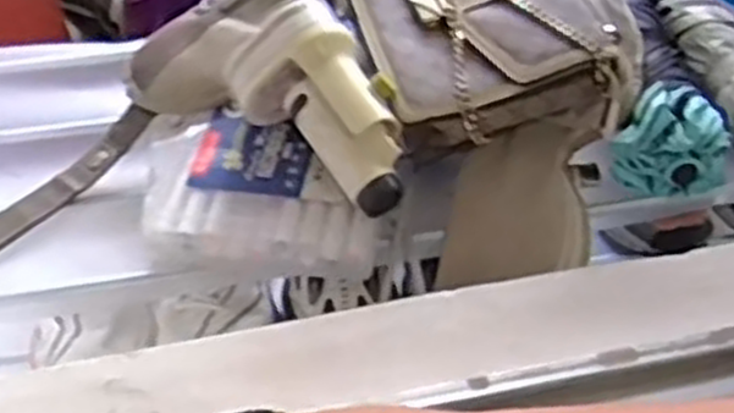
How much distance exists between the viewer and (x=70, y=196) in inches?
28.11

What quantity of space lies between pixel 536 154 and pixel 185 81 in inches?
10.31

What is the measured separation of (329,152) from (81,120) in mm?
228

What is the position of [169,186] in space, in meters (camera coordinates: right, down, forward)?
(-0.134, -0.014, 0.670)

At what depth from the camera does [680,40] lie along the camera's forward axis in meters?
0.761

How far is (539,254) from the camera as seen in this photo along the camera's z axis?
2.104 ft

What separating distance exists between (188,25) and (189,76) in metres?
0.046

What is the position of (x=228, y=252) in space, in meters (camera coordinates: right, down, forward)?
(-0.090, 0.030, 0.644)

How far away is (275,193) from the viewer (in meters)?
0.668

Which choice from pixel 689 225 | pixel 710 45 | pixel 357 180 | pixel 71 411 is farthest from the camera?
pixel 689 225

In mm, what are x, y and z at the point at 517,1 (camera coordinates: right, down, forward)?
(105, -143, 677)

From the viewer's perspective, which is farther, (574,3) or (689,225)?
(689,225)

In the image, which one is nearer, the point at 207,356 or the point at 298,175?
the point at 207,356

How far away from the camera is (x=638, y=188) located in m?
0.689

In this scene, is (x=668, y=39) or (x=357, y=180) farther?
(x=668, y=39)

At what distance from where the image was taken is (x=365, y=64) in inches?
26.74

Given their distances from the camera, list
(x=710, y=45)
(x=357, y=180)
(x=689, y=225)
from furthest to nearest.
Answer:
(x=689, y=225)
(x=710, y=45)
(x=357, y=180)

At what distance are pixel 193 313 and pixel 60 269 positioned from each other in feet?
0.386

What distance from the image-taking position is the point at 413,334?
0.585 metres

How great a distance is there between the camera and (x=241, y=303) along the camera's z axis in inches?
30.94

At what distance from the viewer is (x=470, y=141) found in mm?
658

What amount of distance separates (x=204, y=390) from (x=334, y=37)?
0.257 m

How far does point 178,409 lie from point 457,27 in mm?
319
